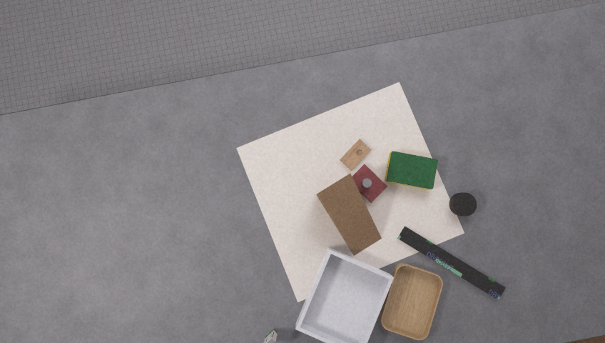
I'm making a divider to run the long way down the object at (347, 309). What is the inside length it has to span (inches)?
6
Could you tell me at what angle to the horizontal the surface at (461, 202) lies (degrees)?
0
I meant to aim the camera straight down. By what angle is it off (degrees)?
4
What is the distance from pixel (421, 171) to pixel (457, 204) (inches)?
4
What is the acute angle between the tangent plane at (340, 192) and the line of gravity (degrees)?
48
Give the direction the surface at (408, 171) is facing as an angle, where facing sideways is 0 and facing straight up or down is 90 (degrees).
90
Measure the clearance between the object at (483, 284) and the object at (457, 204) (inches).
3
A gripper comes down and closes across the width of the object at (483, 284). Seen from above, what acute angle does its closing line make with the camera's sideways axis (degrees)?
54
